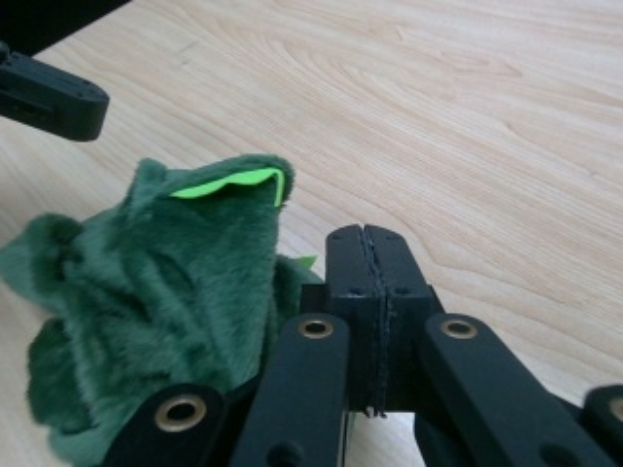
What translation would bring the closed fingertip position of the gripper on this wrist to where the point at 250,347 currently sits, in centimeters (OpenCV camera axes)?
(-3.2, 2.9, 1.9)

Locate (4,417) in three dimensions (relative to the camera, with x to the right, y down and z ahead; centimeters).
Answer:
(-14.2, 8.6, 20.1)

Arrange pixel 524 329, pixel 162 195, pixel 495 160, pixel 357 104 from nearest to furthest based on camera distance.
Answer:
pixel 162 195
pixel 524 329
pixel 495 160
pixel 357 104

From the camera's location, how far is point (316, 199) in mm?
246

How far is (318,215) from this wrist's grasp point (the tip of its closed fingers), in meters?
0.129

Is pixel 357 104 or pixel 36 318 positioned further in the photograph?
pixel 357 104

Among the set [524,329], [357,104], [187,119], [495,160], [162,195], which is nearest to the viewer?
[162,195]

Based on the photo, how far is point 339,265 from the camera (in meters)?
0.092

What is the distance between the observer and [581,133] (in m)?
0.238

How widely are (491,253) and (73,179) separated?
0.276 m

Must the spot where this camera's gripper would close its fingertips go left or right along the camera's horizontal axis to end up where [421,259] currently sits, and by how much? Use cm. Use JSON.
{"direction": "right", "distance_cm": 4.2}

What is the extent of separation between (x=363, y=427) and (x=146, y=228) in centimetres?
11.5

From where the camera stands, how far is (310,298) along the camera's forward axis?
3.50 inches

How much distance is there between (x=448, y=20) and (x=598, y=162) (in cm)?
17.8

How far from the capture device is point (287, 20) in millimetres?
382

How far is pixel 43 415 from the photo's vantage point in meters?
0.163

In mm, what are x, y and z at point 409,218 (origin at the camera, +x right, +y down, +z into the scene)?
(53, -8, 226)

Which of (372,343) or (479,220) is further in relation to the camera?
(479,220)

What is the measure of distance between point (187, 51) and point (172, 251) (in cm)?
28.5

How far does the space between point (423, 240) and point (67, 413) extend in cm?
17.1

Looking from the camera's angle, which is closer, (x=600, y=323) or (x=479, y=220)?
(x=600, y=323)

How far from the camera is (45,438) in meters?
0.191

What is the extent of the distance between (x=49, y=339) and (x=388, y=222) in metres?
0.171

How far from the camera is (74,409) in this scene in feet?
0.521

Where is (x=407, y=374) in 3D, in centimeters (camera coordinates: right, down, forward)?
(1.8, 2.7, 8.0)

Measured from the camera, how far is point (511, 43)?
0.300 m

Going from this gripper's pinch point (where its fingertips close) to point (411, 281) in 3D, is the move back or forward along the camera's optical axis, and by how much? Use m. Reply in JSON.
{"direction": "back", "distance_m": 0.027}
